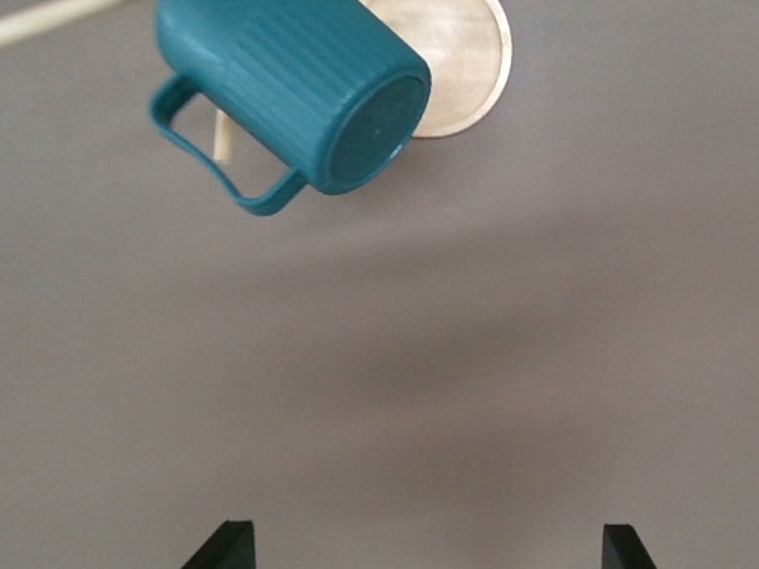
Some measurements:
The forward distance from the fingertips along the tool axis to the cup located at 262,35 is 3.5 in.
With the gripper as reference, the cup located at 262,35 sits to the left.
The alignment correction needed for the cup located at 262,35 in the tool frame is 2.9 in to the left and 6.6 in up.
